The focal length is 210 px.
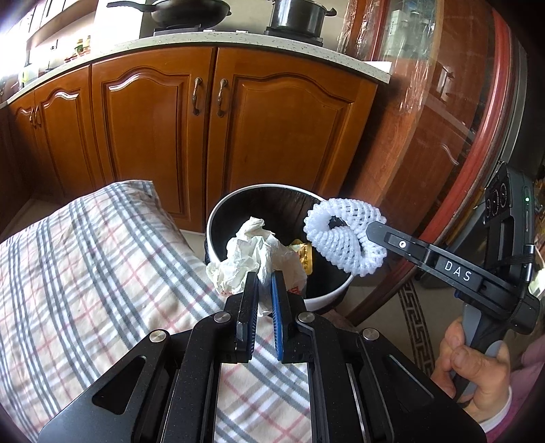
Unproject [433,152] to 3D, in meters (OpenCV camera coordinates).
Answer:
(0.474, -0.200, 0.413)

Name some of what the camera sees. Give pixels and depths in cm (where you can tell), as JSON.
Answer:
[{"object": "crumpled white paper wad", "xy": [250, 258], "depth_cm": 12.3}, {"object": "yellow wrapper", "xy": [304, 256]}, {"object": "pot", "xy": [294, 17]}, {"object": "plaid-covered table", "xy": [85, 290]}, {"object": "white-rimmed black trash bin", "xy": [326, 292]}]

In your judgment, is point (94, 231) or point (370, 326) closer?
point (94, 231)

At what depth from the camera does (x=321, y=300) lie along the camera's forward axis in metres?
0.200

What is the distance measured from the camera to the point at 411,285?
0.894 meters

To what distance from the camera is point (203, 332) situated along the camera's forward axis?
0.068 m

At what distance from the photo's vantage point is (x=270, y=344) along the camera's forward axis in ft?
0.565

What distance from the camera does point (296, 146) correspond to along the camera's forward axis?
0.596 meters

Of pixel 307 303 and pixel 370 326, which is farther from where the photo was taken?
pixel 370 326

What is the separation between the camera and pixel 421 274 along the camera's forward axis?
2.949 ft

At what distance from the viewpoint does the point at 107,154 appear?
60.4 centimetres

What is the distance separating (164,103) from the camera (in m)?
0.500

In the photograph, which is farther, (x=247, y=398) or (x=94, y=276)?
(x=94, y=276)

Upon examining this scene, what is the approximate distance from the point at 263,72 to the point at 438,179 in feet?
1.959

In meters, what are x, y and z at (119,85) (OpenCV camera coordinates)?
(-0.451, -0.437, 0.439)

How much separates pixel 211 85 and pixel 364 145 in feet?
1.785

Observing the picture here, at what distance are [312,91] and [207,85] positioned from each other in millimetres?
285

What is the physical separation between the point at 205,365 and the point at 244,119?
0.603m
